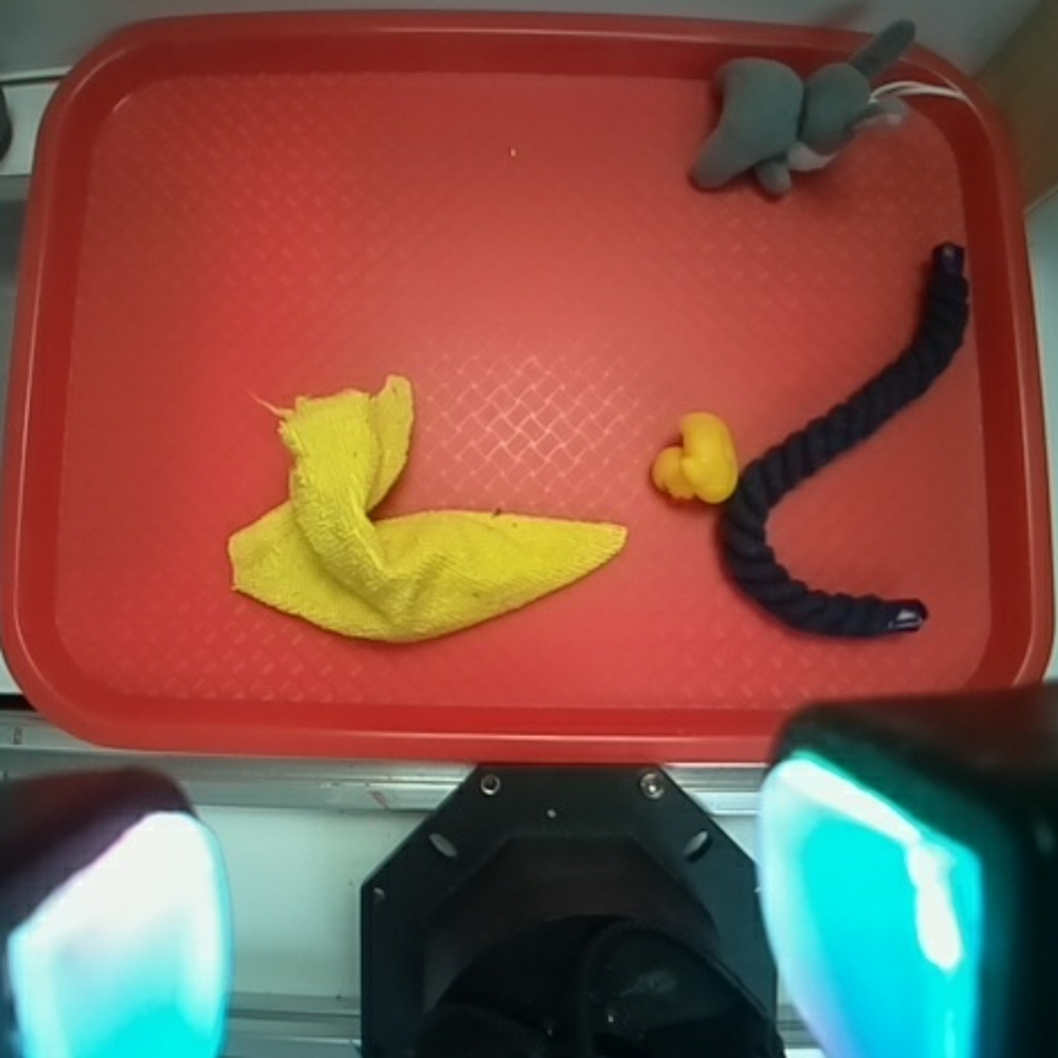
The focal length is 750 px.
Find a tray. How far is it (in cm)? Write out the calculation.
Location: (536, 269)
Endpoints: (10, 388), (1038, 388)
Apparent size = 1038 − 10 = 1028 px
Real size ≈ 40.0 cm
Distance from the camera = focal length × real size / apparent size = 750 × 40.0 / 1028 = 29.2 cm
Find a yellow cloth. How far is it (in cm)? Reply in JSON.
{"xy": [389, 541], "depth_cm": 25.8}
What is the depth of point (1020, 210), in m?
0.289
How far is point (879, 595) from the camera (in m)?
0.287
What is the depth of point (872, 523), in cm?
28.9
